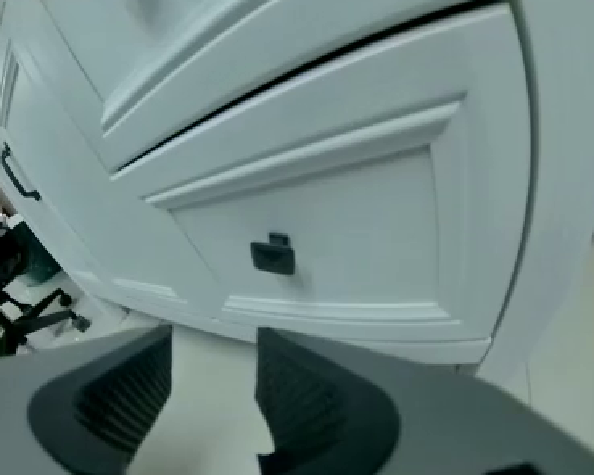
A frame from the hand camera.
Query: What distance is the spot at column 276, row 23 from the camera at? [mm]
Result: 78 mm.
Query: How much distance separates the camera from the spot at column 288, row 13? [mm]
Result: 75 mm.
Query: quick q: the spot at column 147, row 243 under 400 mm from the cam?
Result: Yes.
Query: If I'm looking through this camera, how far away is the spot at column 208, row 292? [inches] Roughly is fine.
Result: 10 in.
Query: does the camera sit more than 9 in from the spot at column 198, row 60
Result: No.
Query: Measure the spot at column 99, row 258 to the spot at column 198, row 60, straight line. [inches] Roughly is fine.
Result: 15 in.
